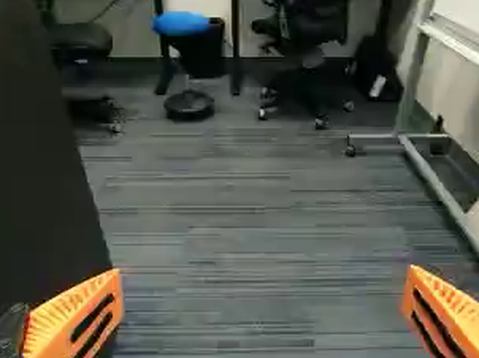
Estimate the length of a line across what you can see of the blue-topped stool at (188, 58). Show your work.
Actual size ≈ 61.0 cm
Edges: (188, 13), (188, 121)
Size in pixels = 121 − 13 = 108 px
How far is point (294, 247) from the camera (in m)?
1.454
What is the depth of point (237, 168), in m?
1.919
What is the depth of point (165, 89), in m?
2.764
